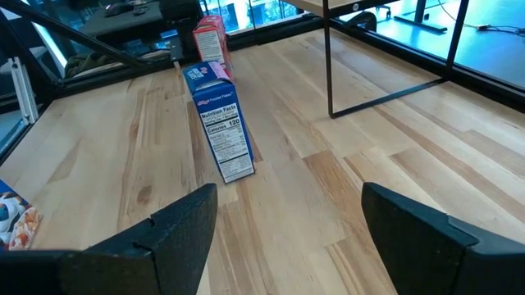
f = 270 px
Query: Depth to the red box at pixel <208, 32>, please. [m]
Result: 0.43 metres from the camera.
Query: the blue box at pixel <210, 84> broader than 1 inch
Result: Yes
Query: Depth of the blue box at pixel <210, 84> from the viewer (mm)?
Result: The blue box at pixel <210, 84> sits about 248 millimetres away.
